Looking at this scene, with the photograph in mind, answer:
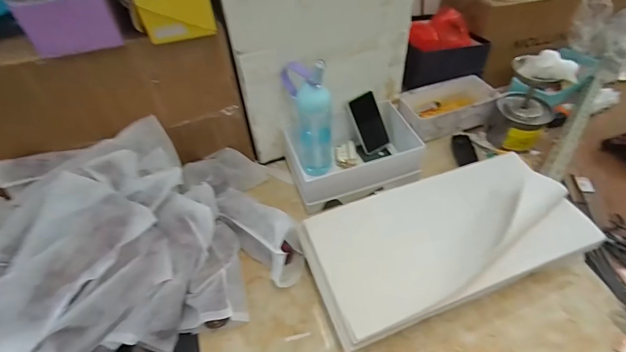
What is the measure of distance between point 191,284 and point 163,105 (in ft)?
1.287

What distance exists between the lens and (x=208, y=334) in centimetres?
66.9

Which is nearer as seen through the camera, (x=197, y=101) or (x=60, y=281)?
(x=60, y=281)

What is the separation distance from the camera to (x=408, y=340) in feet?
2.135

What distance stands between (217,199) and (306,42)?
39.9 cm

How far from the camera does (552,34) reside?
1.124 m

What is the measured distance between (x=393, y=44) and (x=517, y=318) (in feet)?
2.067

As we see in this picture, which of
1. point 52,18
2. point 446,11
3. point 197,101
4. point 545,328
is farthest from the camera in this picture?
point 446,11

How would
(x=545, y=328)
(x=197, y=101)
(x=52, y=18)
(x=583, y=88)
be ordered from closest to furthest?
(x=52, y=18), (x=545, y=328), (x=197, y=101), (x=583, y=88)

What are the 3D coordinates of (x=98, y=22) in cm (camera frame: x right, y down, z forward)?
(-36.2, -25.9, 61.1)

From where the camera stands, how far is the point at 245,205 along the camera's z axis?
2.602 ft

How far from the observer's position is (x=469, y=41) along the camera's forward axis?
0.975m

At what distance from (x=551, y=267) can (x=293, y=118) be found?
66.7 cm

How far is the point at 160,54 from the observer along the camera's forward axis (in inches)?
27.50

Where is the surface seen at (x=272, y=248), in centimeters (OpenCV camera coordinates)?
(-8.0, 14.3, 69.8)

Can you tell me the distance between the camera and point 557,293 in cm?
70.6

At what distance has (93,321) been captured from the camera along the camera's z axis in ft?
1.996

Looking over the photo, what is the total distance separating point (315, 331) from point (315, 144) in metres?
0.438

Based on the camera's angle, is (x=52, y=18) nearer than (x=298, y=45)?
Yes

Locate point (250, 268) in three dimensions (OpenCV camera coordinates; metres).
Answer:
(-0.133, 0.199, 0.757)

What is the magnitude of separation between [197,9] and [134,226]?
1.332 ft

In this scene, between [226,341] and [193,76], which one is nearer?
[226,341]

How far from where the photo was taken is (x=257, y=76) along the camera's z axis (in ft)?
2.499
